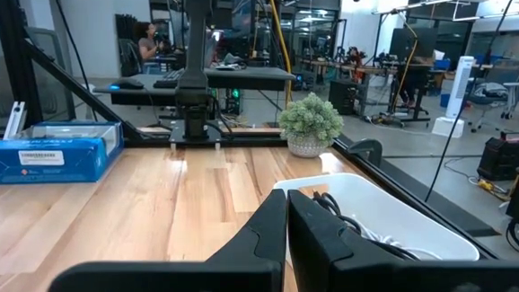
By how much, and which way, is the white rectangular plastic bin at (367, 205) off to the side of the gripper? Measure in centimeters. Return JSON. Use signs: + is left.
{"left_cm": -13.8}
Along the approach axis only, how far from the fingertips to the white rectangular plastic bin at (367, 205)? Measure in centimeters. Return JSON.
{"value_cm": 26.0}
